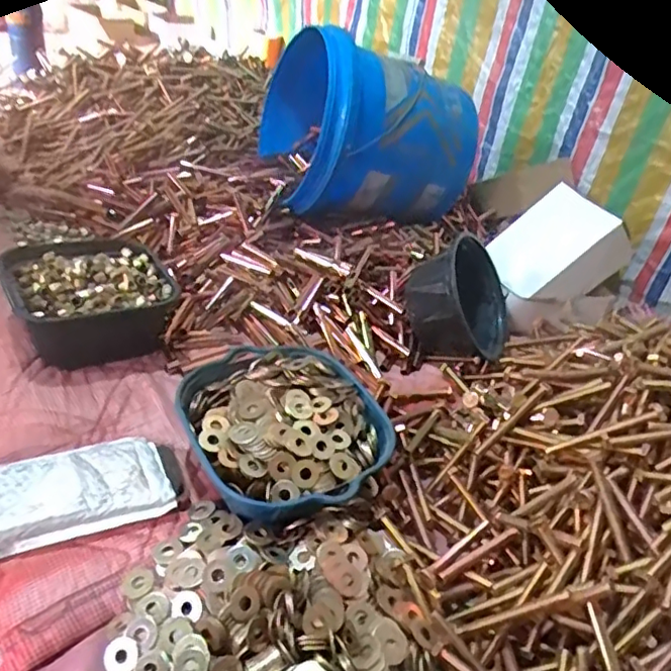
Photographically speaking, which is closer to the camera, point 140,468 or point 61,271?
point 140,468

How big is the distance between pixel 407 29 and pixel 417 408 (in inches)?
39.08

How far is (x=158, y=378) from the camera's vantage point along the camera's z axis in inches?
26.08

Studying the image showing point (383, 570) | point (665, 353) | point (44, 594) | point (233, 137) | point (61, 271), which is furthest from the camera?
point (233, 137)

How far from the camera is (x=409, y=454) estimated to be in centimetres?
60.9

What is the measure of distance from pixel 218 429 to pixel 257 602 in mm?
150

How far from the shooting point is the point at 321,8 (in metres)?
1.608

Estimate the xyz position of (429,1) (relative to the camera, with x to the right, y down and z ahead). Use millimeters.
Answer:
(199, -704, 1265)

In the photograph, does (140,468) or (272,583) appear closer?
(272,583)

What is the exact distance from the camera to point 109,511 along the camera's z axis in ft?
1.677

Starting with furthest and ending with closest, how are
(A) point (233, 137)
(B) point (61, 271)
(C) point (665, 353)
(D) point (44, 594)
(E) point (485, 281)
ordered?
(A) point (233, 137)
(E) point (485, 281)
(B) point (61, 271)
(C) point (665, 353)
(D) point (44, 594)

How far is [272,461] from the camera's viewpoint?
1.708 ft

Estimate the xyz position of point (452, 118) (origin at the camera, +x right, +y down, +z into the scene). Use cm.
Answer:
(17.3, -32.1, 88.8)

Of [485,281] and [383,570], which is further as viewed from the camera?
[485,281]

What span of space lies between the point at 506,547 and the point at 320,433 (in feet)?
0.669

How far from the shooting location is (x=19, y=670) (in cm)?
42.0

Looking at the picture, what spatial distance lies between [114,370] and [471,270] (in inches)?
18.16

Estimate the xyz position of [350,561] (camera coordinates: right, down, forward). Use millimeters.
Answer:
(12, 187, 496)

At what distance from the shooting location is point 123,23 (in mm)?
2126

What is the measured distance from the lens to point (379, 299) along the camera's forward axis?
0.827 meters

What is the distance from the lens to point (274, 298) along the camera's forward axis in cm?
80.5

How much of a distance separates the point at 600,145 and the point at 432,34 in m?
0.484

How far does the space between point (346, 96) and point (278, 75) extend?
0.726 feet
